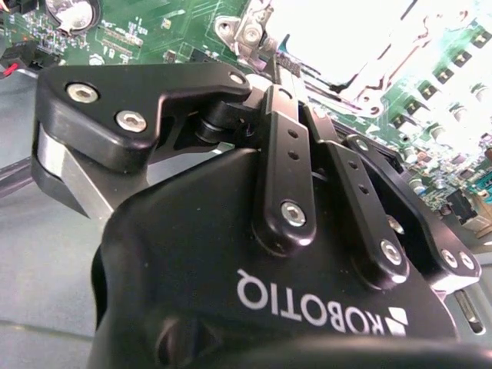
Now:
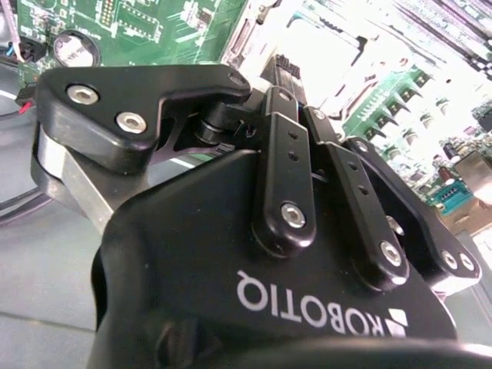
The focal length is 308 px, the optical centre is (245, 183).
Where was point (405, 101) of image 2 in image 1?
[459, 66]
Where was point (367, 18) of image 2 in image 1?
out of view
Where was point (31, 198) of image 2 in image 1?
[14, 172]
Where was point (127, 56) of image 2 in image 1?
[133, 9]
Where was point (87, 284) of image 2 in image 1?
[82, 281]
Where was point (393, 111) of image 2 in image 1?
[442, 79]
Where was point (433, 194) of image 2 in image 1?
[476, 180]
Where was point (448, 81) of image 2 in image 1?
out of view
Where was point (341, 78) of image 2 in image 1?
[387, 37]
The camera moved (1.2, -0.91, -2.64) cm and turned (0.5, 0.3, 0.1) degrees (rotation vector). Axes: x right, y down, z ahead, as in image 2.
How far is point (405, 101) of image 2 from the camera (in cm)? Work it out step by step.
Same point in image 1: (459, 66)
Lens distortion: small
Corrected for the turn = (459, 66) rotated by (-0.5, -0.3, -0.1) degrees = (456, 69)
Disparity in x = 456 − 405 = 51 px
Pixels from centre = 456 − 245 = 211 px
Depth = (focal length × move right − pixels from centre × move ahead) / disparity = (308 × 1.2 − 211 × (-2.64)) / 51 = (369.6 − (-557.04)) / 51 = 926.64 / 51 = 18.2 cm
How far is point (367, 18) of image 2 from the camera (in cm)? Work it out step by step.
Same point in image 1: out of view, so can't triangulate
Depth by eye ≈ 15.0 cm
